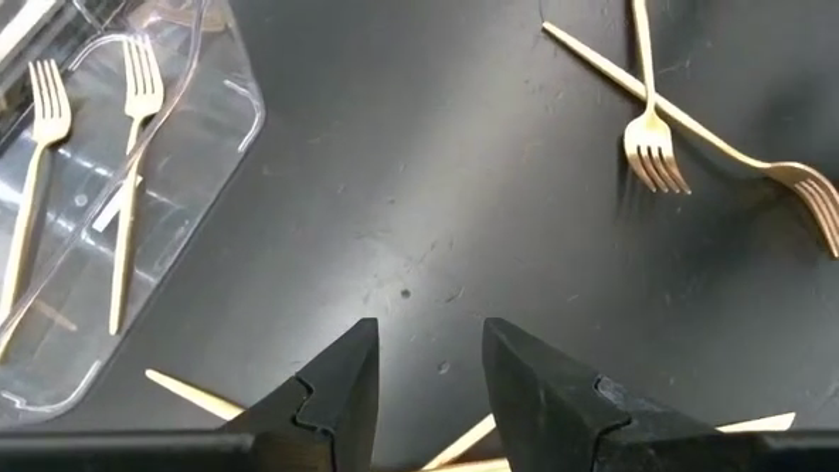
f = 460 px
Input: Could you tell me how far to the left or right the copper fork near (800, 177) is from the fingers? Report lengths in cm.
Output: 21.6 centimeters right
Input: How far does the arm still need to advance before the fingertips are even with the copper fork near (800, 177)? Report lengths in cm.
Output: 15.6 centimeters
